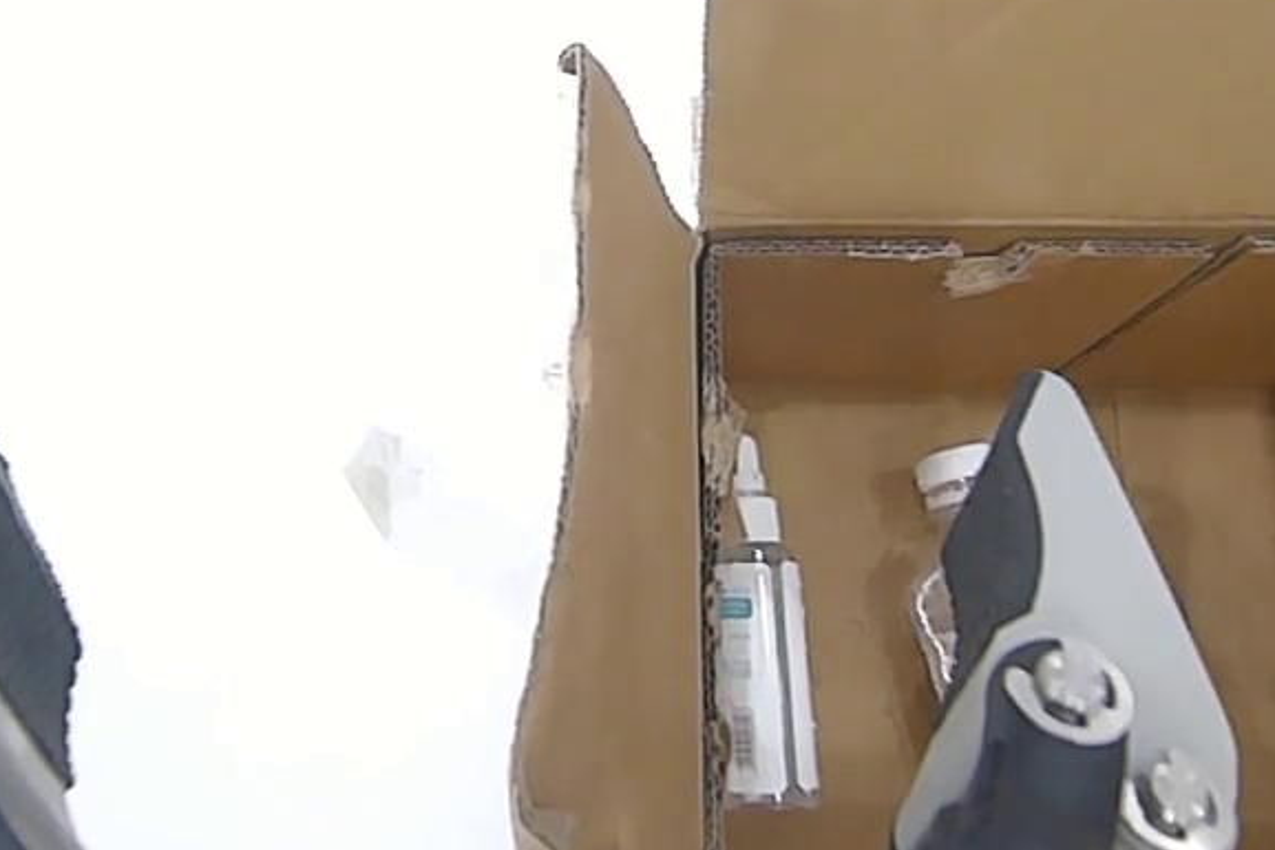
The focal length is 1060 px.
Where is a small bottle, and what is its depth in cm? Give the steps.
Location: (761, 599)
Endpoints: (742, 433), (775, 805)
Apparent size = √((775 − 742)² + (805 − 433)²) = 373 px
Actual size ≈ 14.2 cm
Distance from the camera = focal length × actual size ÷ apparent size = 1060 × 14.2 ÷ 373 = 40.4 cm
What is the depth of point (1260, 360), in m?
0.400
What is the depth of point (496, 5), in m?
0.535
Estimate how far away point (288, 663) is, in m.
0.452
